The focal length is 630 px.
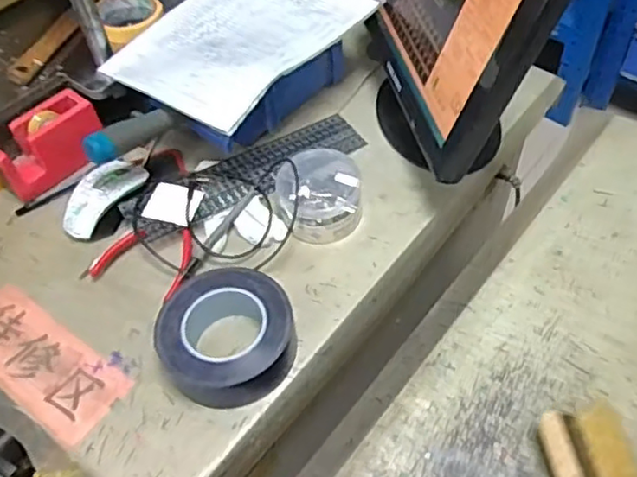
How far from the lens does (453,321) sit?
679mm

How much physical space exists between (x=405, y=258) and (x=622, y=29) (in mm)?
1316

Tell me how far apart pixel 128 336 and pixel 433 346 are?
324 mm

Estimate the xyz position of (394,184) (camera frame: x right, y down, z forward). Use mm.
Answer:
(97, -69, 797)

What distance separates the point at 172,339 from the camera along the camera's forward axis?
620 millimetres

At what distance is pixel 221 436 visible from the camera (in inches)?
24.20

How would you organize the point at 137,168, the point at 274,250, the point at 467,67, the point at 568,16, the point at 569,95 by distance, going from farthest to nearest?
1. the point at 569,95
2. the point at 568,16
3. the point at 137,168
4. the point at 274,250
5. the point at 467,67

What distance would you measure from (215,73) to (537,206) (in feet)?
1.414

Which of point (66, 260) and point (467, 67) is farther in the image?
point (66, 260)

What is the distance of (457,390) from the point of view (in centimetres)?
62.9

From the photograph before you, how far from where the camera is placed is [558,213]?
75.7 centimetres

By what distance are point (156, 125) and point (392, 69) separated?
0.300 m

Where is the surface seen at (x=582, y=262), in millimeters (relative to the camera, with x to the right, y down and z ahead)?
(309, 28, 714)

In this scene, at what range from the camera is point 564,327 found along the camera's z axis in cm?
66.4

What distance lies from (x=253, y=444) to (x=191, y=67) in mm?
424

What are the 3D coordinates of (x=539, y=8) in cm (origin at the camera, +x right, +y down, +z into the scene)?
(19.6, -20.4, 54.0)

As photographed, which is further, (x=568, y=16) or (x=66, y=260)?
(x=568, y=16)

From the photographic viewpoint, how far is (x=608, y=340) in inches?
25.67

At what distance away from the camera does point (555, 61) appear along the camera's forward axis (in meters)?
1.727

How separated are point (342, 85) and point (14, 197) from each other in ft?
1.491

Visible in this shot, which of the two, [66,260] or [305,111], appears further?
[305,111]

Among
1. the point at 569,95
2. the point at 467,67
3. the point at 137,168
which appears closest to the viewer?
the point at 467,67

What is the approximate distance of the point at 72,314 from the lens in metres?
0.714
